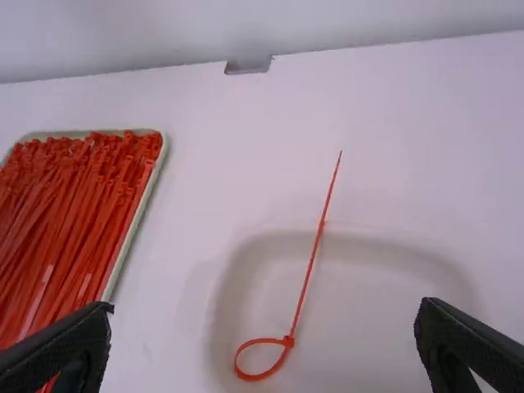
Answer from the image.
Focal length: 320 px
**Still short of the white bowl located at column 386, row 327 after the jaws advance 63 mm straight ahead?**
yes

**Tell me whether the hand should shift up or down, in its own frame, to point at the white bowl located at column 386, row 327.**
down

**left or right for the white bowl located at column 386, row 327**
right

